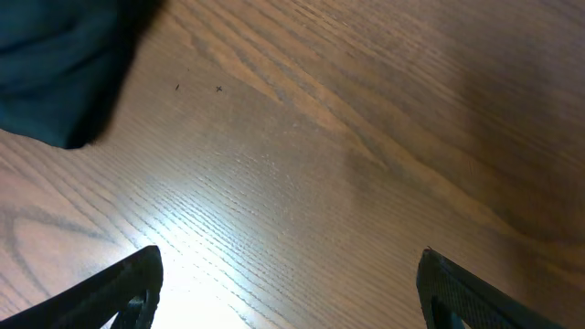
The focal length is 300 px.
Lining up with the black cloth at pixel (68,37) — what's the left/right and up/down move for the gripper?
Left by 19.4 cm and up by 6.4 cm.
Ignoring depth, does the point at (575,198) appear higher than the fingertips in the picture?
Yes.
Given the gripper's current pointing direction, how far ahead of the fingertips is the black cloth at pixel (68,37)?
Approx. 20.4 cm.
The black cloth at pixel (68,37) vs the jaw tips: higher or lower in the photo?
Higher.
